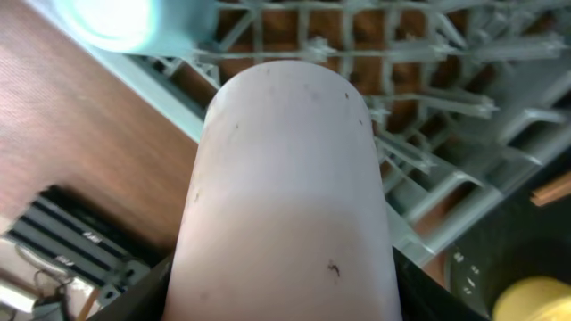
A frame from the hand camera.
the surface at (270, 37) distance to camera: 0.24 m
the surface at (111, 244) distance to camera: 0.28 m
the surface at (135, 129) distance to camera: 0.27 m
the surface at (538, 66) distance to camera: 0.25 m
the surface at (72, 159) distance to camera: 0.27 m
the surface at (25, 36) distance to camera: 0.23 m
